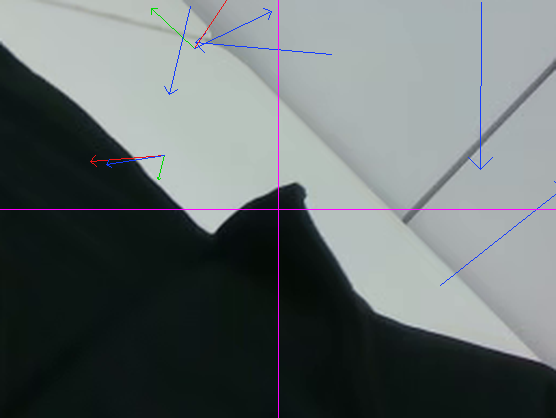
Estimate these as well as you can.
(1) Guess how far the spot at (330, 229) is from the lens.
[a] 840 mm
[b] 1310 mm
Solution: a
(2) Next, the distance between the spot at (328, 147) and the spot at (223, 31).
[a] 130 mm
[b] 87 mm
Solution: a
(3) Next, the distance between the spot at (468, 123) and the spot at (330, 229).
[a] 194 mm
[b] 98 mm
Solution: a
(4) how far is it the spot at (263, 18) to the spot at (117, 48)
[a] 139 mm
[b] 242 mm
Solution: b
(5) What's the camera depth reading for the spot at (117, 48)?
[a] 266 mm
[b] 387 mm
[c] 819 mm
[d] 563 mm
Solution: c
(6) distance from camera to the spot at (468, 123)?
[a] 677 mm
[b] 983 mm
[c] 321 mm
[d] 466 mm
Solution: b
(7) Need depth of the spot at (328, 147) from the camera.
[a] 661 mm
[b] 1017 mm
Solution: b
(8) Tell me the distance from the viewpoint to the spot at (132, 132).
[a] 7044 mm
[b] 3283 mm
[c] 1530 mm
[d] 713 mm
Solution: d
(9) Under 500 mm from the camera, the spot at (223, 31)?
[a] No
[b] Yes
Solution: a
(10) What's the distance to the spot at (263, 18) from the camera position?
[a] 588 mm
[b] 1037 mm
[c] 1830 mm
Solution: b
